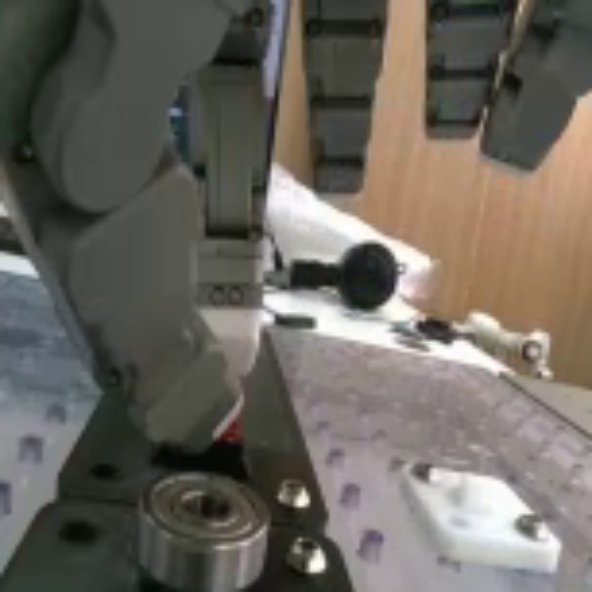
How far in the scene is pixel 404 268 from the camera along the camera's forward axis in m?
1.098

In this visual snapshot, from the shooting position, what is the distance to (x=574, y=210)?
278.5cm

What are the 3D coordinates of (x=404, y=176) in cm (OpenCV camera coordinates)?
(52.7, -43.5, 259.6)

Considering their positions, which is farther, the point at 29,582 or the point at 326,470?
the point at 326,470

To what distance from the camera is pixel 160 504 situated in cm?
9.3

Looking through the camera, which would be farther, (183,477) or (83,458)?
(83,458)

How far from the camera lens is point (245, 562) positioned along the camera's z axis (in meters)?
0.088

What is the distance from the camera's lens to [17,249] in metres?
0.779

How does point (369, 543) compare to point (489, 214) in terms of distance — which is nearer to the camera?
point (369, 543)

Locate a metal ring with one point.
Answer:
(207, 539)

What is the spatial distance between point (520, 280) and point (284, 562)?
9.556ft

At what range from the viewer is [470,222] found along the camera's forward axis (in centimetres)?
268.2

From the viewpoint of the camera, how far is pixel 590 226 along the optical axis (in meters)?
2.813

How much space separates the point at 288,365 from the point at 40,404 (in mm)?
138

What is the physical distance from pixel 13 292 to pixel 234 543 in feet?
0.903

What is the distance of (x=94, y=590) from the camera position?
0.312 ft

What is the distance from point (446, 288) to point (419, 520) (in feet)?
8.673

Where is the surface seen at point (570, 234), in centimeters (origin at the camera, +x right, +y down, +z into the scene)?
(146.5, -24.8, 279.7)
